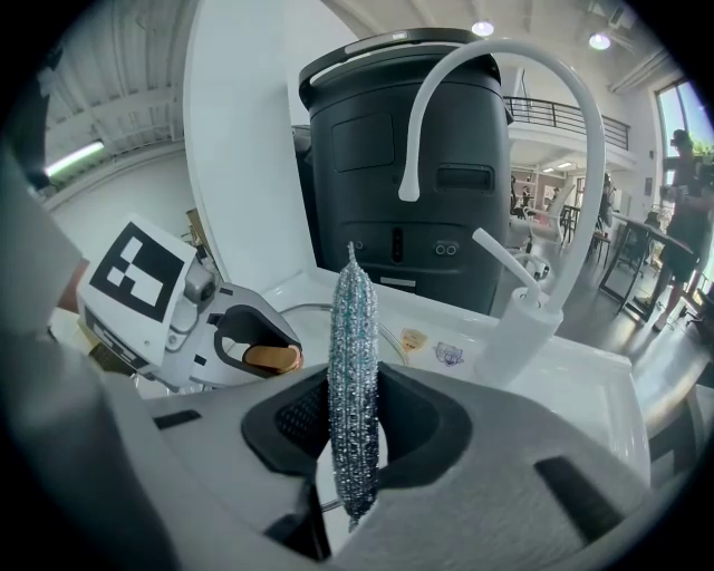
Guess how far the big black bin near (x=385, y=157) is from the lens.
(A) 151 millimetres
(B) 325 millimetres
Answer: (B)
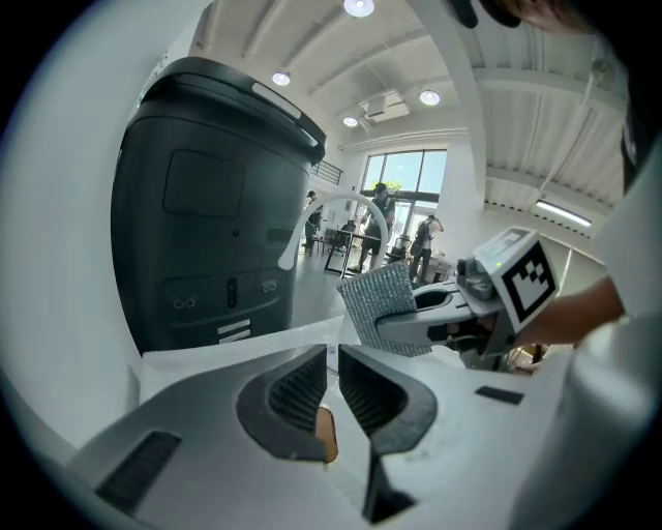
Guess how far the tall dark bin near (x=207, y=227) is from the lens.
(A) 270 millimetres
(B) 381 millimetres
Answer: (A)
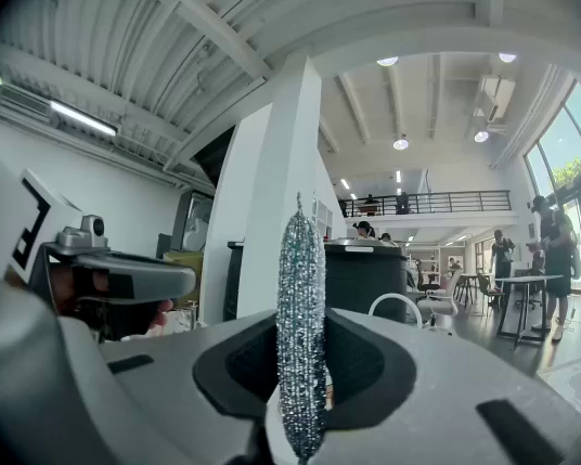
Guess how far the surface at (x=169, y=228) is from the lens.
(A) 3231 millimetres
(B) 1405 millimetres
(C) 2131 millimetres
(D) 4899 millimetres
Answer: (A)
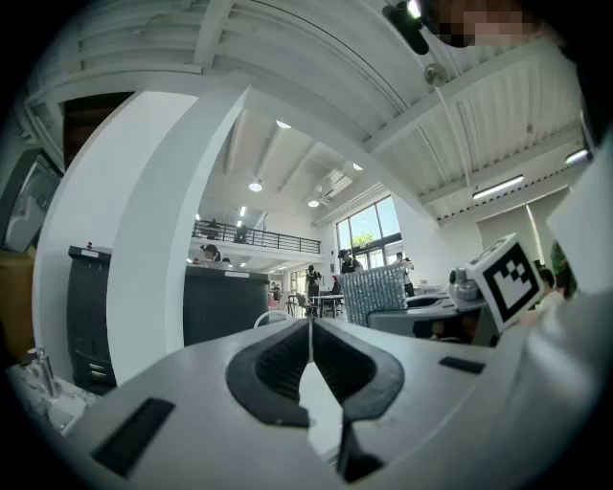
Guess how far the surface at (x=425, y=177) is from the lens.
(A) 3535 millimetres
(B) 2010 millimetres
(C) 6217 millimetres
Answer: (B)
